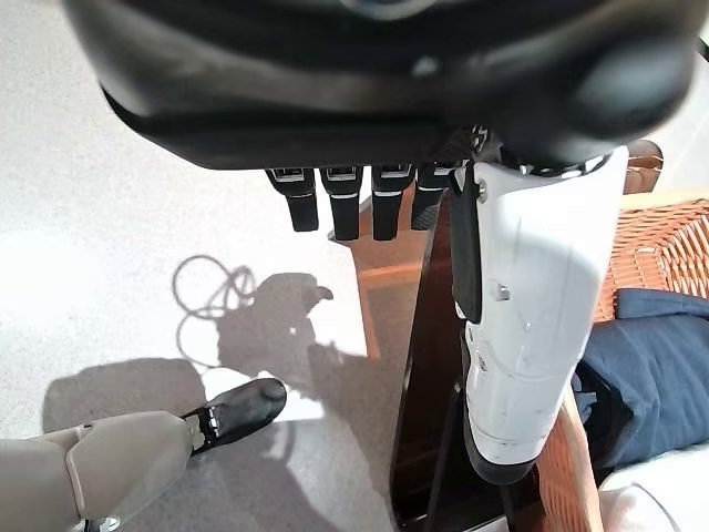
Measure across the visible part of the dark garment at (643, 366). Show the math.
Physical span ≈ 12.2 cm
Edge pixels: (643, 290), (643, 459)
Span in the image = 459 − 290 = 169 px
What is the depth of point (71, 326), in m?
0.485
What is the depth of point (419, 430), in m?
0.426
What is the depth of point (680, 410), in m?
0.222
